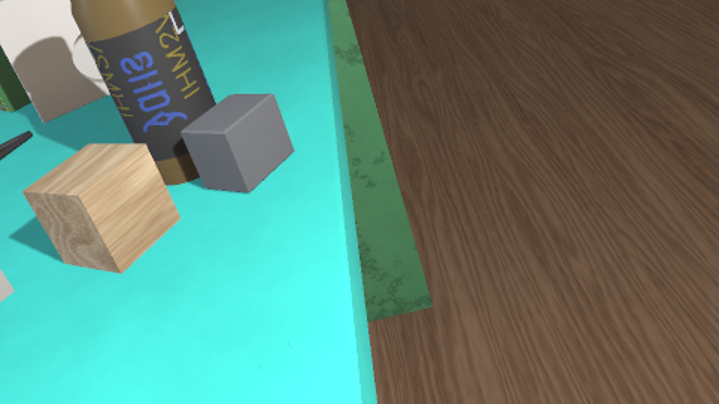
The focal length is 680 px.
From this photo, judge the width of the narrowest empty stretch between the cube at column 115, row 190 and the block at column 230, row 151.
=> About 2.3cm
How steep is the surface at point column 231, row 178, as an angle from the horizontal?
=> About 90°
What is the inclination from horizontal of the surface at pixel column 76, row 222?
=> About 90°
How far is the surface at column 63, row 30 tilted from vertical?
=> About 0°
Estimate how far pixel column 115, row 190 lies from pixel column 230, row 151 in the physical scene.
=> About 5.3cm
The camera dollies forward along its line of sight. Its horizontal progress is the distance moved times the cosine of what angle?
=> About 31°
